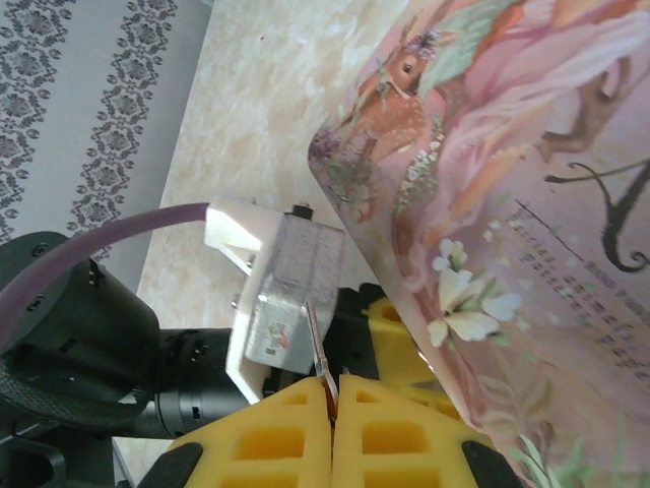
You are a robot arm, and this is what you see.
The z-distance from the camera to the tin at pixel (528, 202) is twelve centimetres.
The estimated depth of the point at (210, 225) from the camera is fifteen centimetres.
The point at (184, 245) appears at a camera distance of fifty-two centimetres.
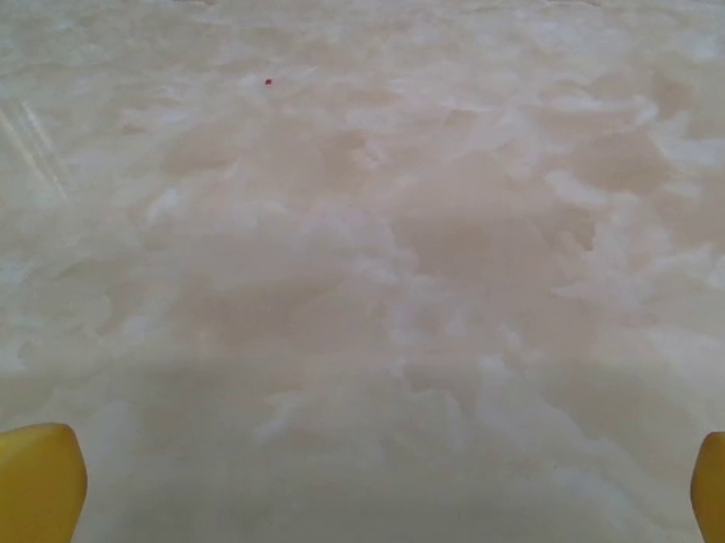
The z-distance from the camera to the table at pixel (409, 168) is twenty-four centimetres.
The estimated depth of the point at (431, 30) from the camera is thirty-one centimetres.
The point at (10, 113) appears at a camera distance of twenty-nine centimetres.
